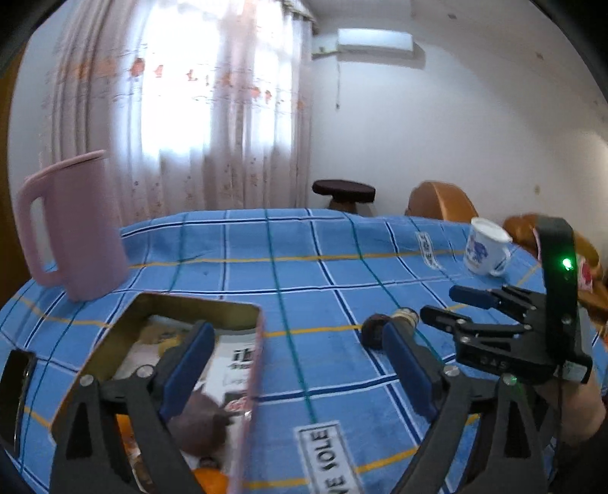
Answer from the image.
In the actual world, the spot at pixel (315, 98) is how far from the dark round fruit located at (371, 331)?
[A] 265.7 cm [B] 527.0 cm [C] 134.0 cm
[A]

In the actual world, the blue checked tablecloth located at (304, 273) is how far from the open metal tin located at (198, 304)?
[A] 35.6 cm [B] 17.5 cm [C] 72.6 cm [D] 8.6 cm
[B]

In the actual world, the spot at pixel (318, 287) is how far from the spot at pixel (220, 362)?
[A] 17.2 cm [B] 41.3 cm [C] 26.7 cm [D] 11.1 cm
[A]

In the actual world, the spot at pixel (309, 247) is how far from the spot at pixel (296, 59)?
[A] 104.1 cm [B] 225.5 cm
[B]

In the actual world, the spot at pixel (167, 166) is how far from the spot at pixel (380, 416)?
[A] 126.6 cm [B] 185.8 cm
[A]

